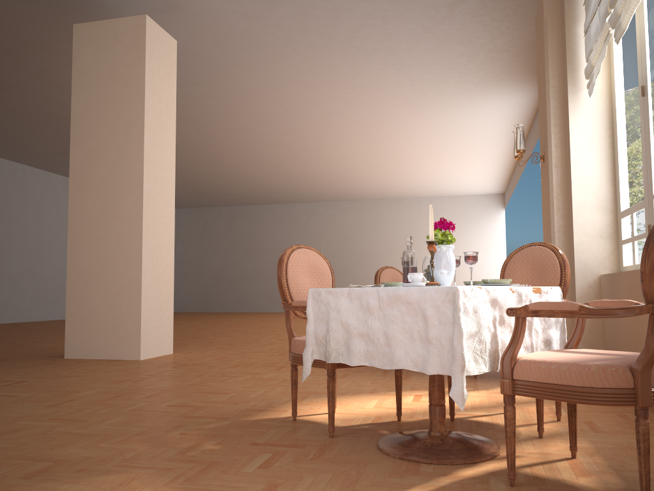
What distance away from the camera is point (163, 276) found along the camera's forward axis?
621cm

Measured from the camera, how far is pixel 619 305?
6.96ft

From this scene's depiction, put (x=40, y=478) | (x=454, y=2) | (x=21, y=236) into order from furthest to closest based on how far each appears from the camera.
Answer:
1. (x=21, y=236)
2. (x=454, y=2)
3. (x=40, y=478)

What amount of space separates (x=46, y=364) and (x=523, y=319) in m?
4.91

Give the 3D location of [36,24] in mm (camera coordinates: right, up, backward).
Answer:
(-3600, 2816, -7008)

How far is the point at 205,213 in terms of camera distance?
21.7 meters

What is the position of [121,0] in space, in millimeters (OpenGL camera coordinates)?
(-2337, 2866, -6445)

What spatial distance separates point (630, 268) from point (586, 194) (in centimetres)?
76

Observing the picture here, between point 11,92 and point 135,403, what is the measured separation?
7968mm

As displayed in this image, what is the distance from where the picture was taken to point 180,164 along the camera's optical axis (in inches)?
574

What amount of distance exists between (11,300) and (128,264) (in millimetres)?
9996

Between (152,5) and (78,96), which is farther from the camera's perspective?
(152,5)

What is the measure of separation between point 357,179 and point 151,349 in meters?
11.5

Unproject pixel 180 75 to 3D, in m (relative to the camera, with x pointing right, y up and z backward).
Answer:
(-2.25, 2.70, -8.67)

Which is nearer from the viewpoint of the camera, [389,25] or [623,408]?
[623,408]

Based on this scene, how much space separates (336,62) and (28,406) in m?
6.38

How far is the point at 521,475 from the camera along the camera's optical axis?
6.64ft

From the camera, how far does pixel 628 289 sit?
4001 mm

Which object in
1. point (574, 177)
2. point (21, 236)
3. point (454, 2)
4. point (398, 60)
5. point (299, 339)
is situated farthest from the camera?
point (21, 236)

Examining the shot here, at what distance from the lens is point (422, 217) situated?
64.7 ft

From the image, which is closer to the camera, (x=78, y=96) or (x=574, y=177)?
(x=574, y=177)

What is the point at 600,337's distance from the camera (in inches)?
188

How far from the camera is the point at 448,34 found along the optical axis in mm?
7359
